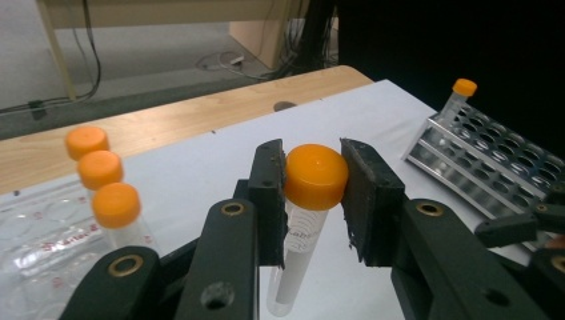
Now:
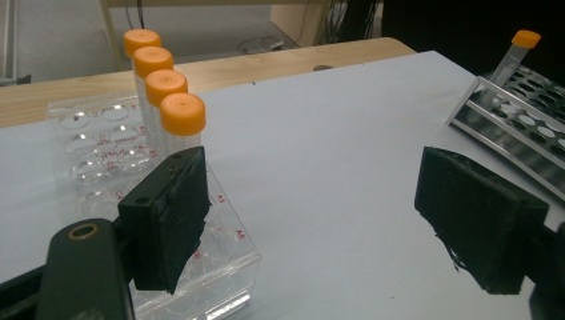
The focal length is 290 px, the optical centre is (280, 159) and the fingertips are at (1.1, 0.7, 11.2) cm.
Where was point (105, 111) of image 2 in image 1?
[50, 208]
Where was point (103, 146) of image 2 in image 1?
[46, 254]
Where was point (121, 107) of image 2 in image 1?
[69, 201]
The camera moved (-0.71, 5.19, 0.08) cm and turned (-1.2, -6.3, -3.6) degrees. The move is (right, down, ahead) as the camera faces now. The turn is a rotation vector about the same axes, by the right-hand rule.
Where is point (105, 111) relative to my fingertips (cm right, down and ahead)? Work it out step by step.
Same point in image 1: (50, 208)
Lens distortion: small
Without the rotation = (50, 208) rotated by (1.2, 6.3, 3.6) degrees = (96, 186)
Disparity in y = 186 − 111 = 75 px
Pixels from centre = 186 − 159 = 27 px
Depth = (focal length × move down − pixels from centre × move ahead) / disparity = (290 × 5.19 − 27 × 0.08) / 75 = (1505.1 − 2.16) / 75 = 1502.94 / 75 = 20.0 cm
Right of the camera = (x − centre x) × depth / focal length = (105 − 280) × 20.0 / 290 = -12.1 cm
Down from the camera = (y − centre y) × depth / focal length = (111 − 159) × 20.0 / 290 = -3.3 cm
From the fingertips = (right, down, depth) − fingertips = (-12.1, -3.3, 20.0) − (1.1, 0.7, 11.2) = (-13.2, -4.0, 8.8) cm
Between the fingers? no
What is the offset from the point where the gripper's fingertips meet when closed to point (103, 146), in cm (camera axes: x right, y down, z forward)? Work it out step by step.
Same point in image 1: (46, 254)
Lens distortion: small
Without the rotation = (46, 254) rotated by (1.2, 6.3, 3.6) degrees = (91, 228)
Disparity in y = 228 − 146 = 82 px
Pixels from centre = 228 − 159 = 69 px
Depth = (focal length × move down − pixels from centre × move ahead) / disparity = (290 × 5.19 − 69 × 0.08) / 82 = (1505.1 − 5.52) / 82 = 1499.58 / 82 = 18.3 cm
Right of the camera = (x − centre x) × depth / focal length = (103 − 280) × 18.3 / 290 = -11.2 cm
Down from the camera = (y − centre y) × depth / focal length = (146 − 159) × 18.3 / 290 = -0.8 cm
From the fingertips = (right, down, depth) − fingertips = (-11.2, -0.8, 18.3) − (1.1, 0.7, 11.2) = (-12.3, -1.5, 7.1) cm
Between the fingers? no
